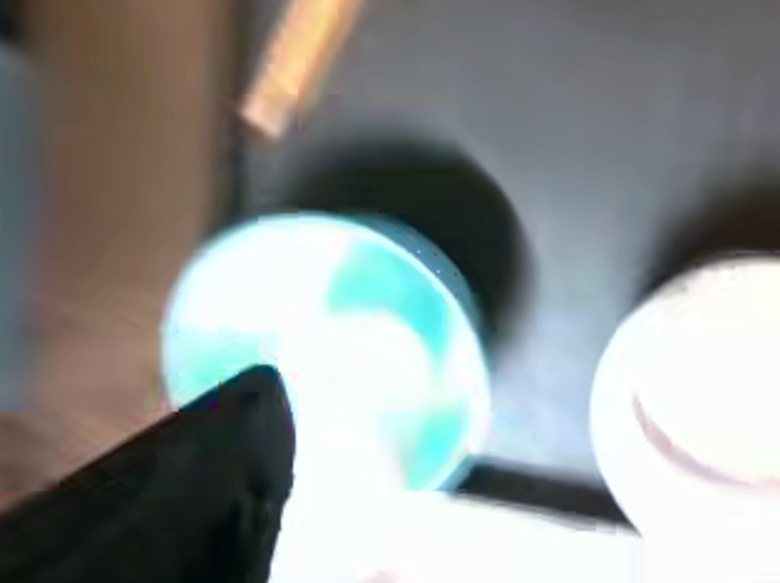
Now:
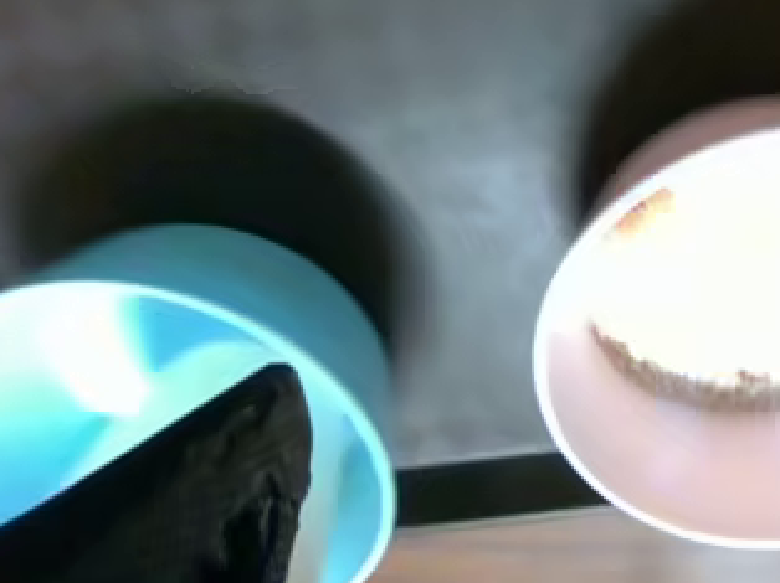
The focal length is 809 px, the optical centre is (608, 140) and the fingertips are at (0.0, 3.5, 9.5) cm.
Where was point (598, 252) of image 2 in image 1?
[650, 325]
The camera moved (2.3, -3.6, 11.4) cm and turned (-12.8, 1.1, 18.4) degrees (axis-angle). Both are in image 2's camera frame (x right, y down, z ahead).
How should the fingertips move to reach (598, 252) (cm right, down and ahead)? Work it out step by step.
Match in image 1: (650, 325)
Lens distortion: small
Corrected for the turn = (650, 325) rotated by (12.8, -1.1, -18.4) degrees = (660, 124)
Disparity in y = 124 - 252 = -128 px
Pixels from centre = 124 - 140 = -16 px
Depth = (focal length · move down - pixels from centre · move ahead) / disparity = (809 · (-3.6) - (-16) · 11.4) / (-128) = (-2912.4 - (-182.4)) / (-128) = -2730 / (-128) = 21.3 cm
Right of the camera = (x - centre x) · depth / focal length = (598 - 608) · 21.3 / 809 = -0.3 cm
Down from the camera = (y - centre y) · depth / focal length = (252 - 140) · 21.3 / 809 = 2.9 cm
Offset = (right, down, depth) - fingertips = (-0.3, 2.9, 21.3) - (0.0, 3.5, 9.5) = (-0.3, -0.6, 11.8) cm
If I closed now, would that point be between the fingertips? no
